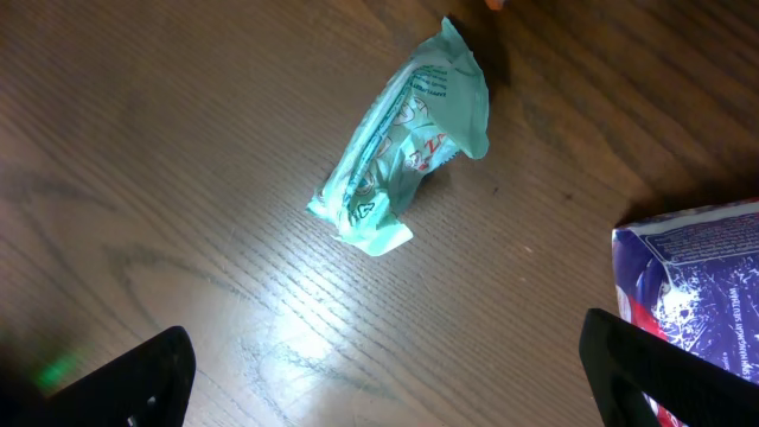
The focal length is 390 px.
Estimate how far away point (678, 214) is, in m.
0.186
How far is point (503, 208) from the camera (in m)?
0.213
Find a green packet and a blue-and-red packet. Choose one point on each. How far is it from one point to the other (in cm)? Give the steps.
Green packet: at (403, 155), depth ≈ 18.9 cm
Blue-and-red packet: at (688, 285), depth ≈ 15.5 cm
Offset in the image plane ≈ 12.7 cm
Depth offset = 18.9 - 15.5 = 3.4 cm
Total distance = √(offset in the image plane² + depth offset²) = √(12.7² + 3.4²) = 13.1 cm
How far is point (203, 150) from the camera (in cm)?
23.7
